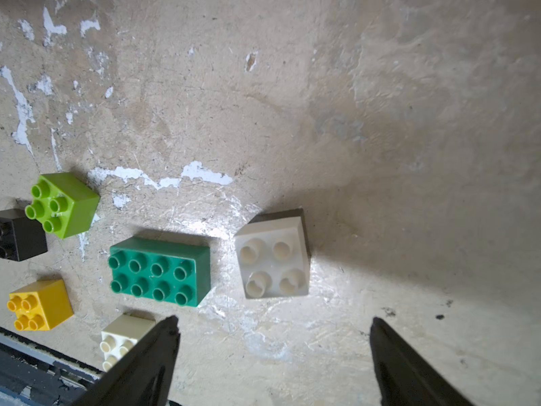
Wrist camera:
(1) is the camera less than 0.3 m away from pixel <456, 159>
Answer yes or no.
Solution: yes
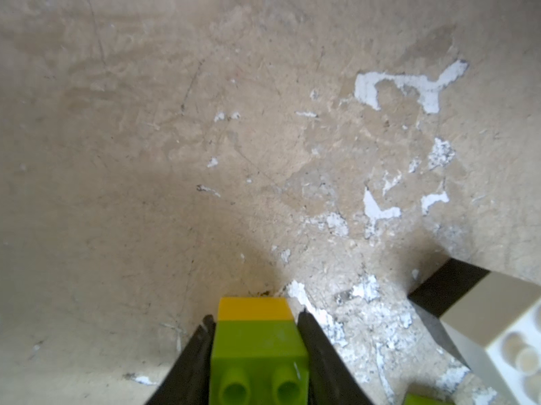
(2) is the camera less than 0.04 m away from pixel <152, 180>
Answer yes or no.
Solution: no
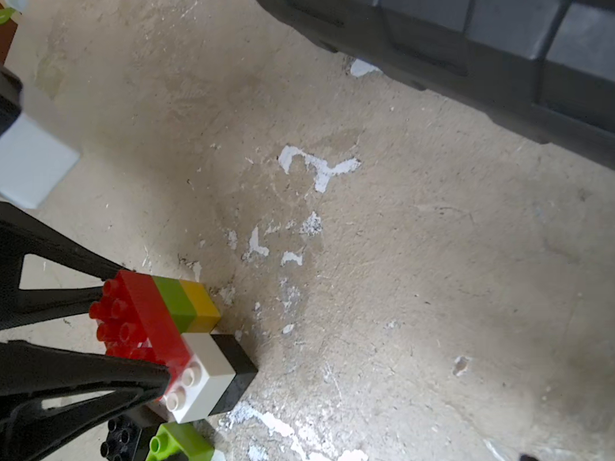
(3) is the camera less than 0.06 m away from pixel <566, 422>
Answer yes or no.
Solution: no
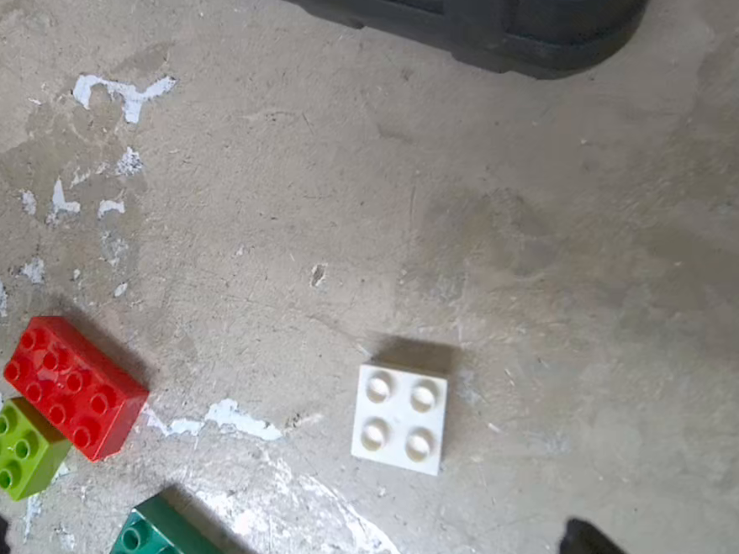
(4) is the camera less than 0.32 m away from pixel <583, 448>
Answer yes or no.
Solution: yes
